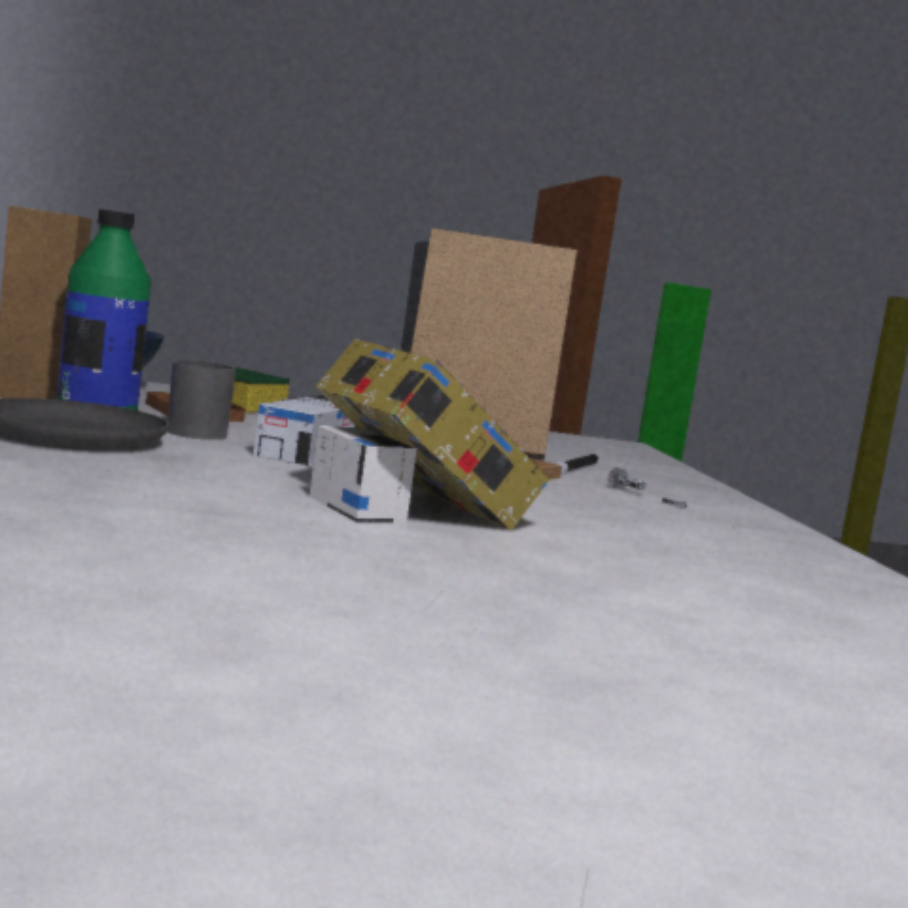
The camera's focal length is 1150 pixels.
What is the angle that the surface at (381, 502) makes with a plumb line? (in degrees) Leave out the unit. 0
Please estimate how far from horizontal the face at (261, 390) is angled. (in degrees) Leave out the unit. 89
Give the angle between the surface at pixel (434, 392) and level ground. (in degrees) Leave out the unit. 90
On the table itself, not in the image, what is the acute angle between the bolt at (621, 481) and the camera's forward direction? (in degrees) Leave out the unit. 37
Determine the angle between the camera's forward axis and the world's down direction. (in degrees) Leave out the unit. 81
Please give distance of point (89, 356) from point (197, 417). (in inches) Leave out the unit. 4.2
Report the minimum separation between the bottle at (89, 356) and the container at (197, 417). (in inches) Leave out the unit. 1.4
